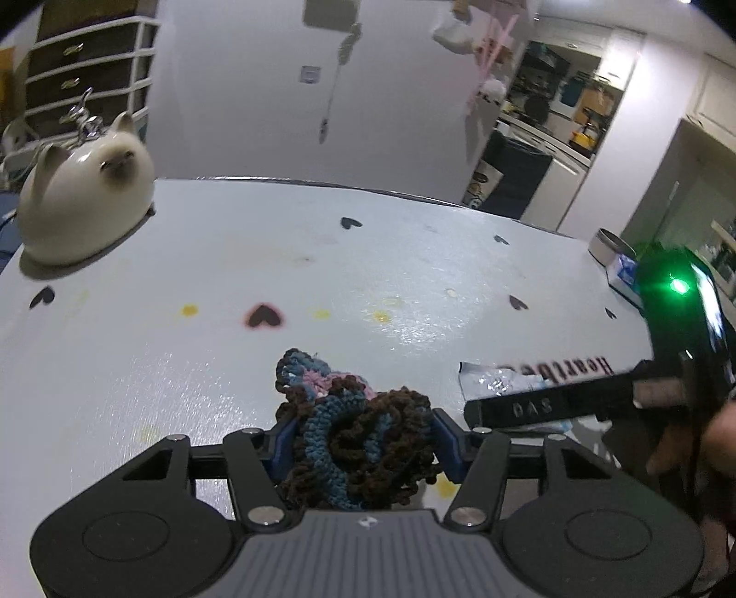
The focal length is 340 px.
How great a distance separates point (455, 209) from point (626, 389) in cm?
46.4

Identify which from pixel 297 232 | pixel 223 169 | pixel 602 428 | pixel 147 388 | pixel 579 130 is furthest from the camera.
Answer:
pixel 579 130

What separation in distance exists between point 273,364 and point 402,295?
15.0 centimetres

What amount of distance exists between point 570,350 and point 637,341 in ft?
0.73

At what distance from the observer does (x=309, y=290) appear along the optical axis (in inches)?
11.77

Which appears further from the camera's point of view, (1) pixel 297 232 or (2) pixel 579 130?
(2) pixel 579 130

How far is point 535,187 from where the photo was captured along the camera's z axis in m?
1.31

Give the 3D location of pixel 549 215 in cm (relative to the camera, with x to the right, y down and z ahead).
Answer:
(121.7, -79.9, 195.6)

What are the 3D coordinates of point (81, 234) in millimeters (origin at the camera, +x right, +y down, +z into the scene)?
(-264, -94, 224)

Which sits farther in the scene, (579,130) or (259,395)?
(579,130)

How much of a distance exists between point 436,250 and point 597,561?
1.336 ft

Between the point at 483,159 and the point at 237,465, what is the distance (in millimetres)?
1429

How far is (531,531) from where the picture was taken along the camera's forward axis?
0.05 m

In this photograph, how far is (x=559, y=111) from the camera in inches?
82.58

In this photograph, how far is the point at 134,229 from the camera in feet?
0.97

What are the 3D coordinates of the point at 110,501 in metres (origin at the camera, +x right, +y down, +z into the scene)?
(-0.056, 0.036, 0.052)

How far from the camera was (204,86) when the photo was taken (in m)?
0.70

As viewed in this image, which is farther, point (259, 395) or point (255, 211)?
point (255, 211)

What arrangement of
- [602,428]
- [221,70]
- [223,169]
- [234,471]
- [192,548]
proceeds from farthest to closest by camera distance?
[223,169] > [221,70] > [602,428] > [234,471] > [192,548]

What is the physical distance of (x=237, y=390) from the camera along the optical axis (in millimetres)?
211

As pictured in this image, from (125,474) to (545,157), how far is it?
1605 millimetres

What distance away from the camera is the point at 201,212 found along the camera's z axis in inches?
13.60

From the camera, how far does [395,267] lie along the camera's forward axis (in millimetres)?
362
